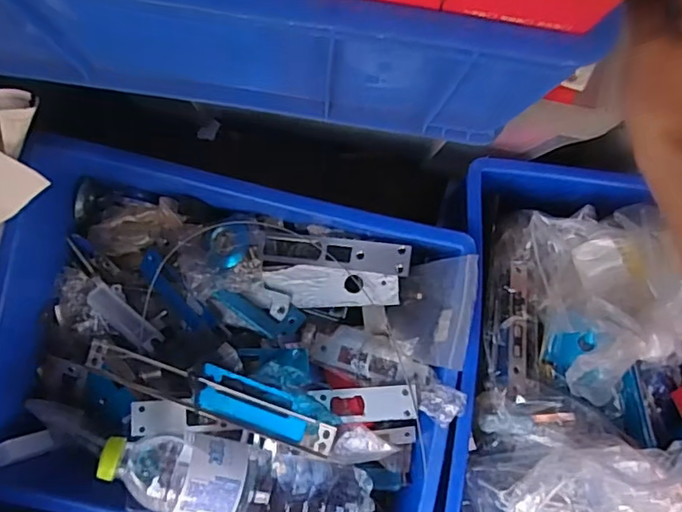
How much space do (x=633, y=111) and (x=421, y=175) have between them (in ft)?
1.240

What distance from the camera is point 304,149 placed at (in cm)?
68.6

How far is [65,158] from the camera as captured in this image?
53.4 centimetres

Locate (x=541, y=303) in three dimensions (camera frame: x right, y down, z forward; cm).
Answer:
(18.9, 4.5, 51.9)

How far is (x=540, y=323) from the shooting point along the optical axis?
51.4 centimetres

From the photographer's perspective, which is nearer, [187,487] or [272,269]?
[187,487]

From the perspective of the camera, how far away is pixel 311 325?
524 mm

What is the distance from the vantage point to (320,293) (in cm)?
52.8

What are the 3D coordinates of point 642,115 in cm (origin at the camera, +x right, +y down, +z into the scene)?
(15.4, -7.2, 28.1)

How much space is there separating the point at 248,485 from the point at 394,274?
0.220 meters

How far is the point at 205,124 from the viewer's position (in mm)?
633

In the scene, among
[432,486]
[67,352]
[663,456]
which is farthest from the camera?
[67,352]

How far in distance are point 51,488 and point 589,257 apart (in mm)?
555

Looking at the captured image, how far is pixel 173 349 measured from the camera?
1.891 ft

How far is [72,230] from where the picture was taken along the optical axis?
22.01 inches

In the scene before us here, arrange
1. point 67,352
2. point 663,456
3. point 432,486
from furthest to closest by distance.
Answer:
point 67,352
point 432,486
point 663,456

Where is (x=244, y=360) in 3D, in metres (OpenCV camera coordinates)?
(-0.090, 0.097, 0.514)

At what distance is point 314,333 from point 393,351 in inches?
3.01

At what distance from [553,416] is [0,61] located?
50.3cm

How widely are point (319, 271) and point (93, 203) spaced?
0.262m

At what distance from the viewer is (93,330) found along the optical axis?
572mm

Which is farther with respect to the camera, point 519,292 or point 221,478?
point 519,292

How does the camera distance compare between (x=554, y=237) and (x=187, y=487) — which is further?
(x=554, y=237)
